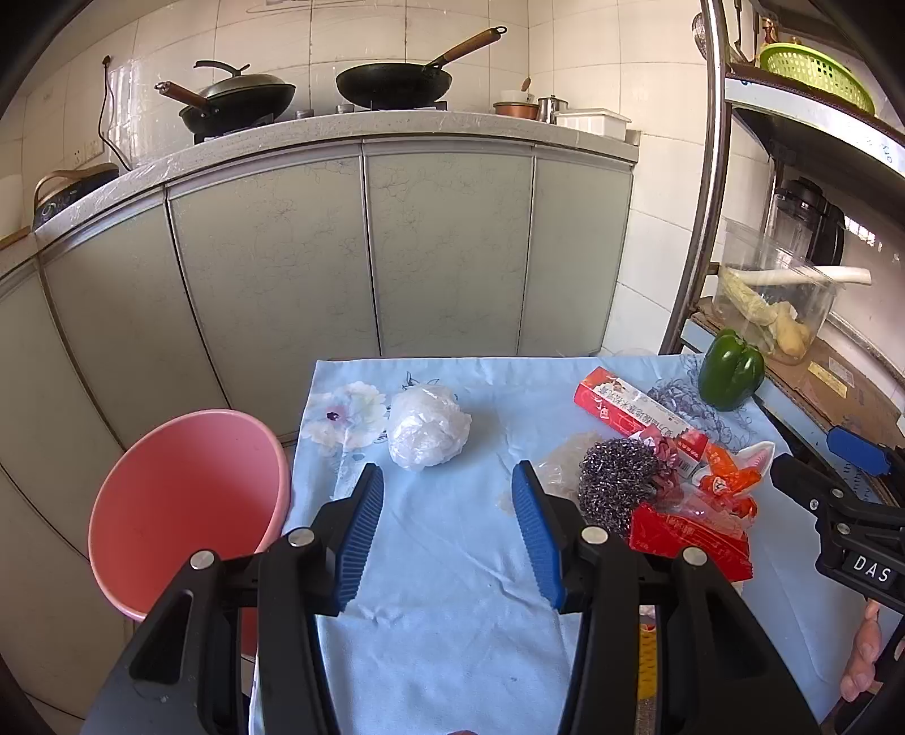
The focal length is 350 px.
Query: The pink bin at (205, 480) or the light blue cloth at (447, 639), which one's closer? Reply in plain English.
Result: The light blue cloth is closer.
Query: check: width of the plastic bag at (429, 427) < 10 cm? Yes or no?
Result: yes
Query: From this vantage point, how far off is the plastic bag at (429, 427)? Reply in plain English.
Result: 24.1 cm from the camera.
